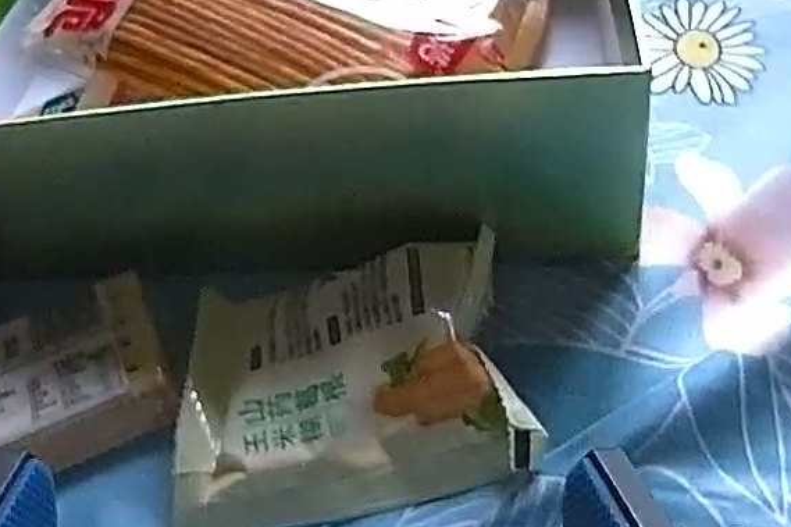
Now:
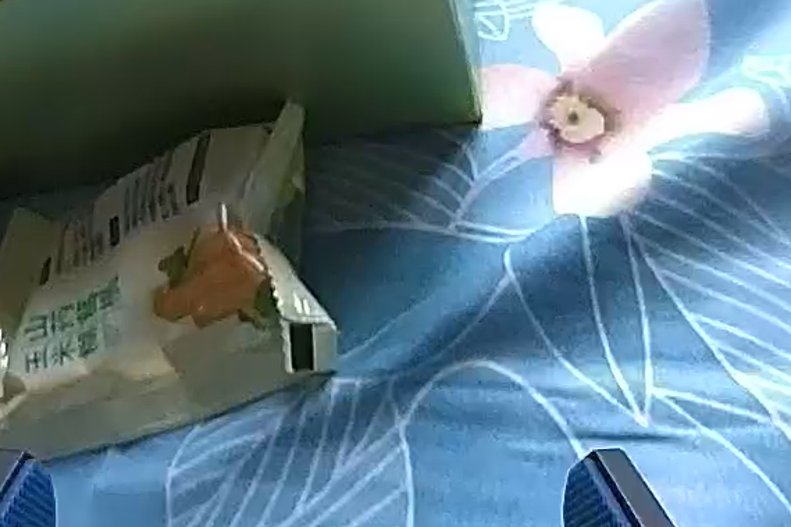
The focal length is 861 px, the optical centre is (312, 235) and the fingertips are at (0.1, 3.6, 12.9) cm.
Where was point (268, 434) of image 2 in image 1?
[484, 521]
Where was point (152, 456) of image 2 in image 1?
out of view
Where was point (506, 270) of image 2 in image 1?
[680, 394]
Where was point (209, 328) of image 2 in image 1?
[431, 427]
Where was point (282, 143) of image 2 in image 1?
[482, 264]
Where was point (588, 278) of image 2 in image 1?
[741, 405]
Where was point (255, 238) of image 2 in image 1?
[476, 352]
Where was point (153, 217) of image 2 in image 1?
[378, 322]
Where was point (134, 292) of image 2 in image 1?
[358, 389]
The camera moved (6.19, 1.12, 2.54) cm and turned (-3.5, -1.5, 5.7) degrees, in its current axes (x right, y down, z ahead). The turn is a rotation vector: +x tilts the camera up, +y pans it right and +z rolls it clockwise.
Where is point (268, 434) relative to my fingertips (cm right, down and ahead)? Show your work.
In image 1: (484, 521)
Lens distortion: large, but it mostly cancels out here
Without the rotation = (484, 521) rotated by (3.5, 1.5, -5.7) degrees = (529, 446)
Parallax in x = 529 - 268 = 261 px
Pixels from centre = 529 - 312 = 217 px
Depth = (focal length * move right - pixels from centre * move ahead) / parallax = (861 * 6.19 - 217 * 2.54) / 261 = (5329.59 - 551.18) / 261 = 4778.41 / 261 = 18.3 cm
Right of the camera = (x - centre x) * depth / focal length = (268 - 312) * 18.3 / 861 = -0.9 cm
Down from the camera = (y - centre y) * depth / focal length = (434 - 235) * 18.3 / 861 = 4.2 cm
From the fingertips = (right, down, depth) - fingertips = (-0.9, 4.2, 18.3) - (0.1, 3.6, 12.9) = (-1.0, 0.6, 5.4) cm
Would the fingertips close on that exact spot? no
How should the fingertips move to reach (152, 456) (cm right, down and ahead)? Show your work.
In image 1: out of view, so can't triangulate
Estimated depth: about 18.4 cm
Right of the camera: about -3.5 cm
Down from the camera: about 4.9 cm
From the fingertips = (right, down, depth) - fingertips = (-3.5, 4.9, 18.4) - (0.1, 3.6, 12.9) = (-3.6, 1.3, 5.5) cm
Would the fingertips close on that exact spot? no
